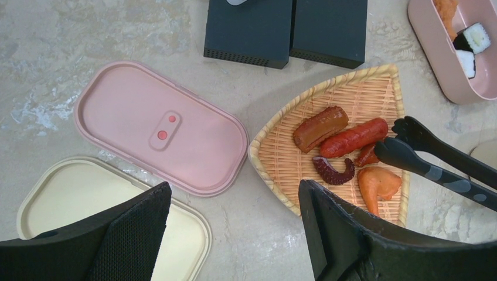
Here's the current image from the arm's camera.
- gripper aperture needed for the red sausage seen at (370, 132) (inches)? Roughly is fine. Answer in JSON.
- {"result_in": 1}
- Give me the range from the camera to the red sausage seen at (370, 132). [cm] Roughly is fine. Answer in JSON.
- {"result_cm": 31}
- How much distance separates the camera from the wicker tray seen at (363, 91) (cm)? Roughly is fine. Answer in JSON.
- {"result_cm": 32}
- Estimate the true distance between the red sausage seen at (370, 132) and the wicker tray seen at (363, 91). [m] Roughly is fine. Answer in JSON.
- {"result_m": 0.05}
